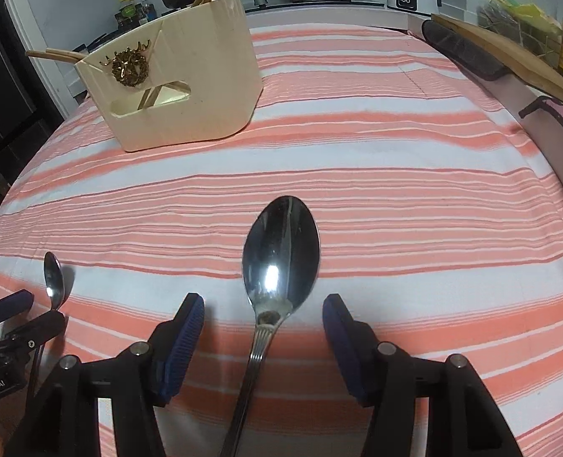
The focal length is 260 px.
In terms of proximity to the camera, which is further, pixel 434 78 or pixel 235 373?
pixel 434 78

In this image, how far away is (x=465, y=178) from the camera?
155 mm

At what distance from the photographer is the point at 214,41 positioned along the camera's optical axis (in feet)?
0.509

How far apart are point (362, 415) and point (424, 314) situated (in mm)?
59

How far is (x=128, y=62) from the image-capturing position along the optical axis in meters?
0.152

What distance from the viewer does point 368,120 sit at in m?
0.207

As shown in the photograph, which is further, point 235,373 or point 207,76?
point 207,76

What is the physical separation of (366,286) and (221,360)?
0.083m

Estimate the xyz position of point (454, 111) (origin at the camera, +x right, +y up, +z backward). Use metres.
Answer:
(0.179, 0.118, -0.200)

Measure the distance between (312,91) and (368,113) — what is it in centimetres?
7.5

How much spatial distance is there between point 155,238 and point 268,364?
11.4 centimetres

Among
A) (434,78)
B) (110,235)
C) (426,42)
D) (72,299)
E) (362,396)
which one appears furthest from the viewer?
(426,42)

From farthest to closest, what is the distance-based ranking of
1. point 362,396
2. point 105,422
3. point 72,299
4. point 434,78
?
1. point 434,78
2. point 72,299
3. point 105,422
4. point 362,396

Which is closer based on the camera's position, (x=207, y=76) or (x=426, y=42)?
(x=207, y=76)

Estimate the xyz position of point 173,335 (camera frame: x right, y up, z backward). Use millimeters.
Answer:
(-38, -39, -82)

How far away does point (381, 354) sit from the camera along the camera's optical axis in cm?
7.4

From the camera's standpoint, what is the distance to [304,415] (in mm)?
95

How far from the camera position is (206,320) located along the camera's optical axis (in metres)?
0.128

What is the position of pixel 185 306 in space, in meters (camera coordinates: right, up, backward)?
(-0.040, -0.033, -0.099)

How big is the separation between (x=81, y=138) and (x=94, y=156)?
4.74 inches

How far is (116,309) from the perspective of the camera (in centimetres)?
13.5

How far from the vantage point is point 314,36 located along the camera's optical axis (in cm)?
40.5

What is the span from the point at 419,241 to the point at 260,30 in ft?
1.863
